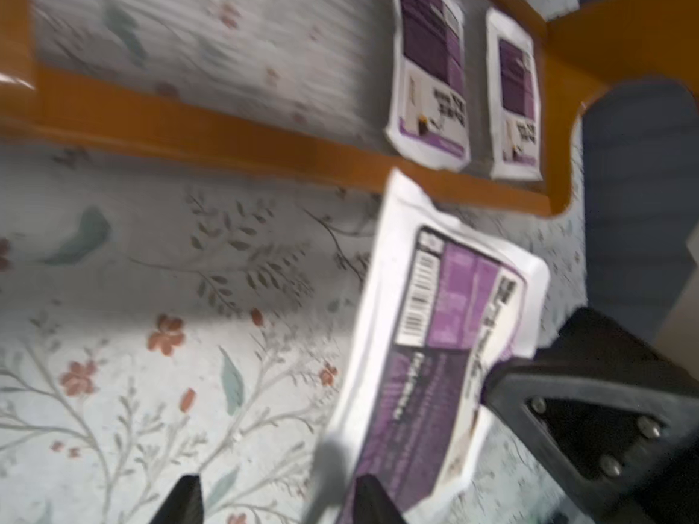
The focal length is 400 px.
| point 622,404 z-depth | 17 cm |
| measured depth of point 12,349 | 12 cm |
| point 425,273 observed depth | 11 cm |
| lens-to-point 426,37 distance | 26 cm |
| which nearer point 340,102 vs point 168,188 | point 168,188 |
| 3D distance between point 340,102 and point 12,349 | 20 cm |
| point 149,351 z-depth | 15 cm |
